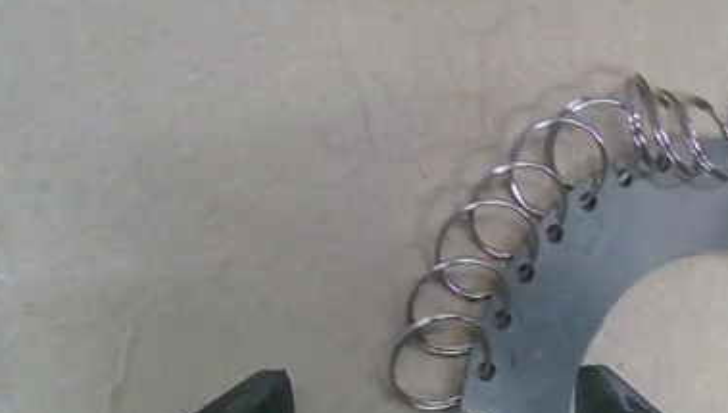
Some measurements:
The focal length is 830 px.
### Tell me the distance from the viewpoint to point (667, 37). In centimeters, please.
20 centimeters

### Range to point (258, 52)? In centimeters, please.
17 centimeters

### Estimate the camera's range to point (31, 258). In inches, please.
6 inches

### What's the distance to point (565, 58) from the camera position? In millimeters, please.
187 millimeters

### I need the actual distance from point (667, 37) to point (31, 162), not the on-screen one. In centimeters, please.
14 centimeters

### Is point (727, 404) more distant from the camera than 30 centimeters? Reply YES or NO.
NO

